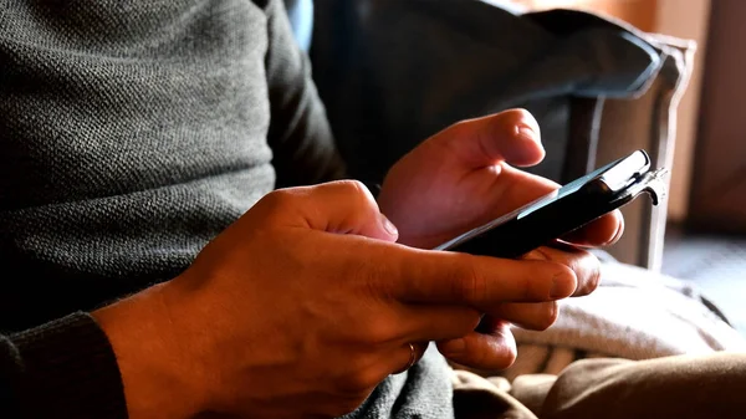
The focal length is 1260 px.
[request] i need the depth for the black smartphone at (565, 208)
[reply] Roughly 56.6 cm from the viewpoint.
